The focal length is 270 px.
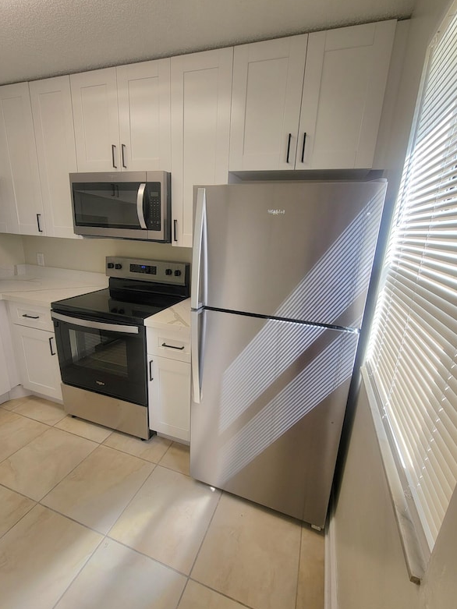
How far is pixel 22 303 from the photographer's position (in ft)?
6.75

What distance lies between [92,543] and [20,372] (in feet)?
5.08

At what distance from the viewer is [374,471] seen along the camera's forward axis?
2.82ft

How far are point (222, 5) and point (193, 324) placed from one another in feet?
4.78

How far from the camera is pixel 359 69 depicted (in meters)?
1.29

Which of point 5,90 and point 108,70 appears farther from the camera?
point 5,90

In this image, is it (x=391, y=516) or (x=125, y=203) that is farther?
(x=125, y=203)

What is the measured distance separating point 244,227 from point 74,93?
1.71 meters

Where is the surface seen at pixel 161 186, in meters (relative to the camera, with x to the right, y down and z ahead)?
(-0.42, -0.73, 1.68)

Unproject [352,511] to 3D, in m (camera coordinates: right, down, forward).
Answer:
(0.49, 0.81, 1.08)

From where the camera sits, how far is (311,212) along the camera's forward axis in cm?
107

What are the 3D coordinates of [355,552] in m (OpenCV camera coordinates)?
(0.44, 0.87, 0.97)

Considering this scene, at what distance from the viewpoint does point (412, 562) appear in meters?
0.53

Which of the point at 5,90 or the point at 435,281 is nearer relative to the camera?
the point at 435,281

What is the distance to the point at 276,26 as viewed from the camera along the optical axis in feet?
4.35

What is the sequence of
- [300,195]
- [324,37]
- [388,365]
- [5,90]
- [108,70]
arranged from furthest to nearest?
[5,90]
[108,70]
[324,37]
[300,195]
[388,365]

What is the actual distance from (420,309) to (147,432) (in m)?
1.83

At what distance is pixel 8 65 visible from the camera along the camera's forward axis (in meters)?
1.78

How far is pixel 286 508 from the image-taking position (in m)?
1.44

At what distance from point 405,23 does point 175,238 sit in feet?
5.06

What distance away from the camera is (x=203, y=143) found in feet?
5.34

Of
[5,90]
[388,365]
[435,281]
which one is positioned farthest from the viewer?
[5,90]

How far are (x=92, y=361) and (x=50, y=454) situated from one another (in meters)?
0.65
